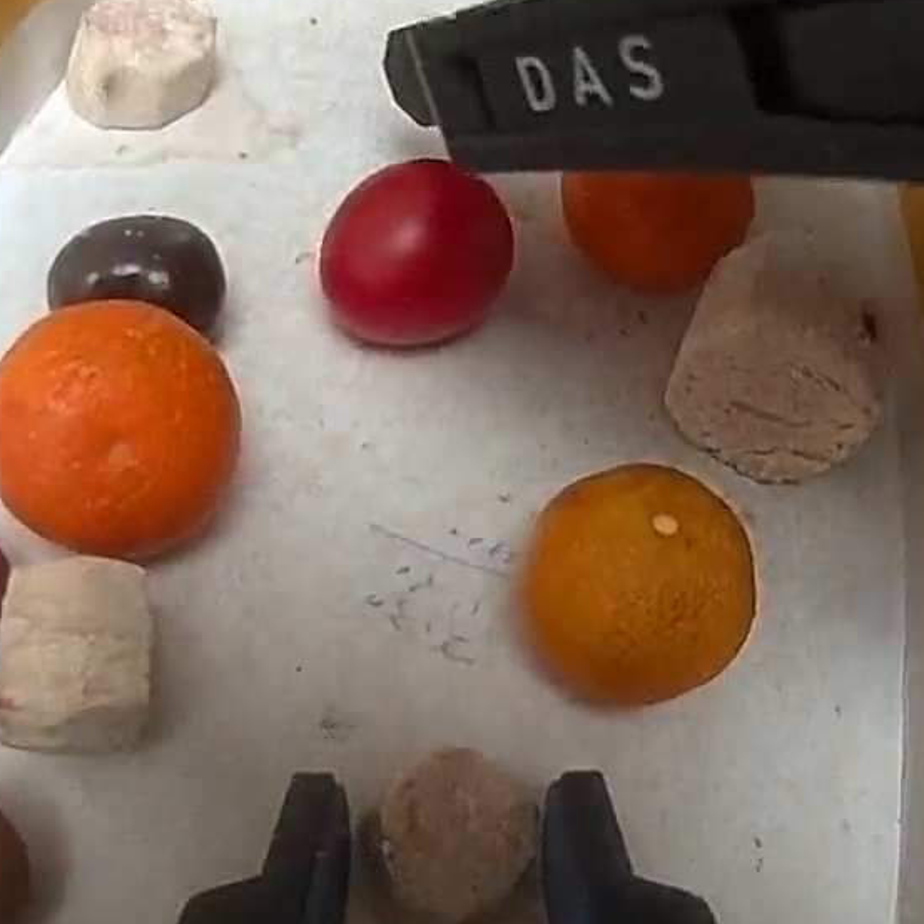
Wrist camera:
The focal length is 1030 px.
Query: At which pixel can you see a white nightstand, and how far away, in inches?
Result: I don't see the white nightstand anywhere in the frame.
Query: Where in the image can you see a dark fruit?
Result: [136, 271]
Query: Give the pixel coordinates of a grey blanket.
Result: There isn't a grey blanket in this view.
